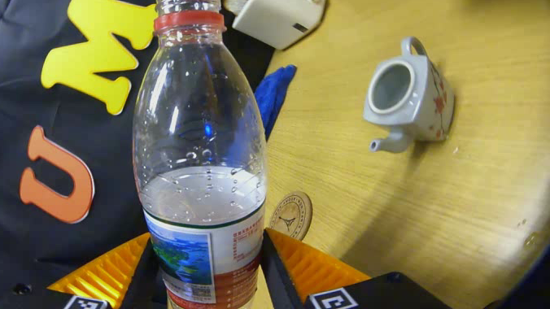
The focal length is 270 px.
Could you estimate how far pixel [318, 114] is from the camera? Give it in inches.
15.0 inches

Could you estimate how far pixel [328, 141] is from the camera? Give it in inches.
13.3 inches

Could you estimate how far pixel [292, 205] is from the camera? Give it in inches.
13.5 inches

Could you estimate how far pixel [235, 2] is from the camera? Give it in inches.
17.9 inches

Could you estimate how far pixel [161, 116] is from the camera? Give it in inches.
3.4 inches

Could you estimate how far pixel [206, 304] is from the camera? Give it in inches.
4.5 inches

